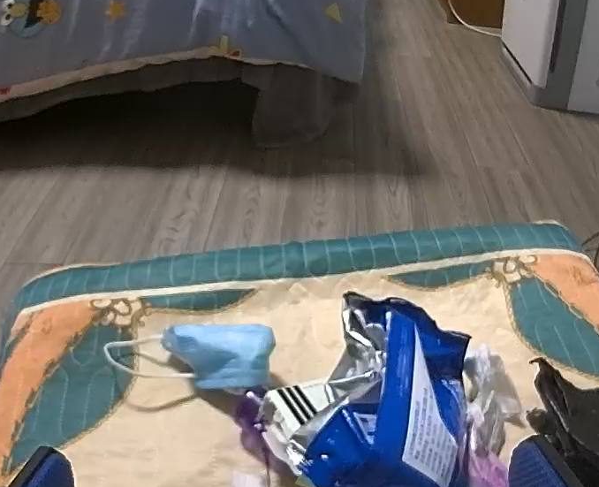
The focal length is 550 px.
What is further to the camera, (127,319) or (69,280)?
(69,280)

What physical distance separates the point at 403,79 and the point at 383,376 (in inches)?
46.73

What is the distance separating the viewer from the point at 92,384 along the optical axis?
372 millimetres

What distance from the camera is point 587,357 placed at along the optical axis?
1.196ft

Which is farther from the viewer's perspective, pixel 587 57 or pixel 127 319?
pixel 587 57

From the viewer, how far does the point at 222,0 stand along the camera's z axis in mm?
871

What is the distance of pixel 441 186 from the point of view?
3.156 ft

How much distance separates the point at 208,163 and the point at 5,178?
0.455m

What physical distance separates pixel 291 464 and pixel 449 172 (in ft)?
2.655

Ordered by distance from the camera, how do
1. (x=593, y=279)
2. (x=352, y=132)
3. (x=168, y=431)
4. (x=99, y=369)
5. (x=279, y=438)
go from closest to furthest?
(x=279, y=438) → (x=168, y=431) → (x=99, y=369) → (x=593, y=279) → (x=352, y=132)

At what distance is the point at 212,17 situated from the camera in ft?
2.915

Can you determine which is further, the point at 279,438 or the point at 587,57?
the point at 587,57

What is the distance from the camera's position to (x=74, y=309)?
0.415m

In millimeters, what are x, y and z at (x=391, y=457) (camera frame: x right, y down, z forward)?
(42, 97, 232)

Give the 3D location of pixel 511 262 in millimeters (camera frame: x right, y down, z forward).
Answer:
(179, 13, 436)

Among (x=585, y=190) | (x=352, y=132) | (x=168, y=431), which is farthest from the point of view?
(x=352, y=132)

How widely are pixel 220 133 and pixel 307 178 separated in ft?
0.844

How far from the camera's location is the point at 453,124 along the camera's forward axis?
114.9 cm

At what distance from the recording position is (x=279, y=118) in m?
1.065

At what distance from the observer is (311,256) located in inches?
17.82

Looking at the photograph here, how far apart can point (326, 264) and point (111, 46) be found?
73.8cm

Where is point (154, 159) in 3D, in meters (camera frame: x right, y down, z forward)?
(-0.289, -0.171, 1.055)

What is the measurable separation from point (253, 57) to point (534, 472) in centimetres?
90.8
